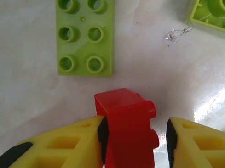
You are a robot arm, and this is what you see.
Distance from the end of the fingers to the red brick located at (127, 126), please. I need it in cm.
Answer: About 1.5 cm from the red brick located at (127, 126).
